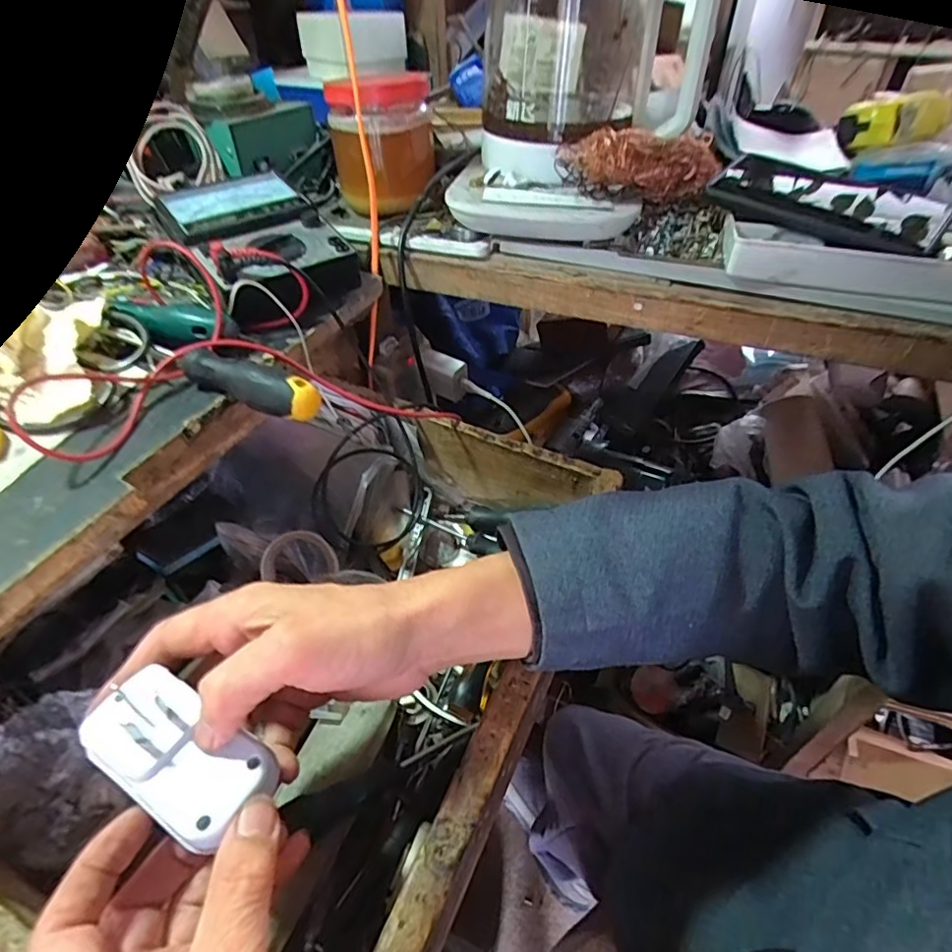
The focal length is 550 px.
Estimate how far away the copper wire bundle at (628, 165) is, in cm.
45.7
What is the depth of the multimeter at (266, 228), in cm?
45.2
